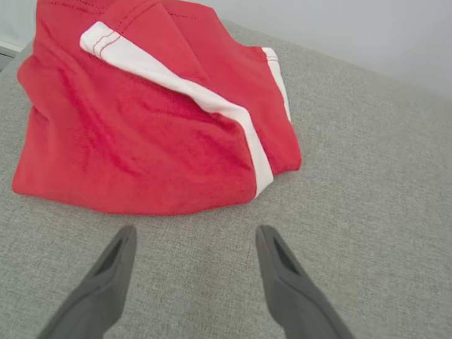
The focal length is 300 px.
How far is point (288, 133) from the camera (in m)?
0.189
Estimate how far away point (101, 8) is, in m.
0.185
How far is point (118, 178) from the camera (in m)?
0.167
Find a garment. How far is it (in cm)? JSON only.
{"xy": [150, 113], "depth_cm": 17.2}
